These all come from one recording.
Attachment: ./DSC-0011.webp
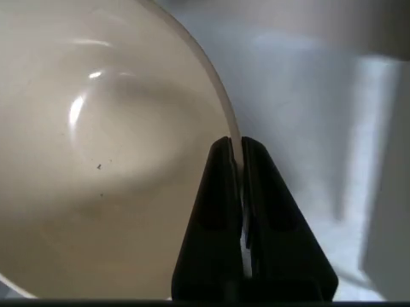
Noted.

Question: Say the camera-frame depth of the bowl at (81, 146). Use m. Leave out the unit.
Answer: 0.195

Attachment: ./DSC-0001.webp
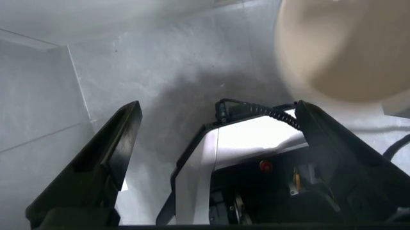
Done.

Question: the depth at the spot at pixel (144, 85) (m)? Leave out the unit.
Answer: 0.663

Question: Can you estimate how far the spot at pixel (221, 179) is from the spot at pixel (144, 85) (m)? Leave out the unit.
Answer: 0.381

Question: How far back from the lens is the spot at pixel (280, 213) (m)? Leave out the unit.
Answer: 0.515

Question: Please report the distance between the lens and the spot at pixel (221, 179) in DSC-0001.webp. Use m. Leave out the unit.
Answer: 0.493

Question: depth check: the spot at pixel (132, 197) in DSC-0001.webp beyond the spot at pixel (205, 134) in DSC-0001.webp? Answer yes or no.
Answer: yes

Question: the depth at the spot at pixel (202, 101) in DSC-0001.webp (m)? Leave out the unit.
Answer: 0.690

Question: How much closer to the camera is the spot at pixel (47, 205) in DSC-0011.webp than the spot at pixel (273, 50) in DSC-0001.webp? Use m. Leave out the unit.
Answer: 0.480

